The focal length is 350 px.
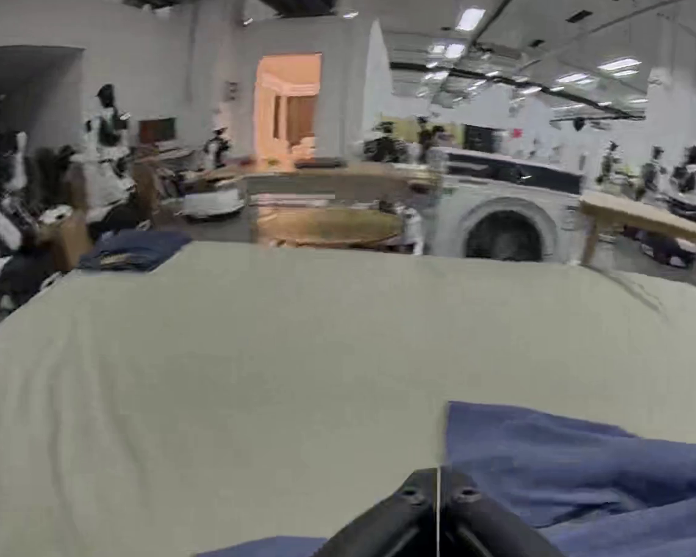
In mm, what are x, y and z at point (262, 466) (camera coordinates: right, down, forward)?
(-91, 177, 302)

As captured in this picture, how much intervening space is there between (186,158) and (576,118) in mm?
7382

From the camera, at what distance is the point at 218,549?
0.219 meters

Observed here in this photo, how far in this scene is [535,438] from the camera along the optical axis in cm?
30.1

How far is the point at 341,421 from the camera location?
1.184 feet

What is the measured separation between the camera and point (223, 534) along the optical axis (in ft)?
0.765

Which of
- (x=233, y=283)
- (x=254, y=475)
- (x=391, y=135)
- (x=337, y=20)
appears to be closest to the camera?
(x=254, y=475)

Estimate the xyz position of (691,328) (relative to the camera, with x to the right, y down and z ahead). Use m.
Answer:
(0.771, 0.094, 0.513)

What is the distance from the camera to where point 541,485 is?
248mm

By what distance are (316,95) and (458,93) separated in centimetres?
318.6

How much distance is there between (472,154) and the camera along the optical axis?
118.4cm

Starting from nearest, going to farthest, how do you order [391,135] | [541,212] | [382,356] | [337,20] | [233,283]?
[382,356]
[233,283]
[541,212]
[391,135]
[337,20]

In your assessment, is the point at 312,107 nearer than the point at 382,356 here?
No

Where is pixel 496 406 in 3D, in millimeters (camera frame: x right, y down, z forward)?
(166, 147, 353)

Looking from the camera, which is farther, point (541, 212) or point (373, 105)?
point (373, 105)

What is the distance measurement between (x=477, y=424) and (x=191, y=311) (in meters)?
0.503

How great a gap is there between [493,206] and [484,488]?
1.161 meters

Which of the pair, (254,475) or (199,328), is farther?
(199,328)

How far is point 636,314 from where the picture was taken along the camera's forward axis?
0.577 metres

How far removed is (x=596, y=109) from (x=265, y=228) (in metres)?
7.815

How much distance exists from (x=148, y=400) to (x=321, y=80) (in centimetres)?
624.4

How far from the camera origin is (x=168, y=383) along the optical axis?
41.3cm

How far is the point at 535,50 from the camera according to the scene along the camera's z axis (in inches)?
233.23
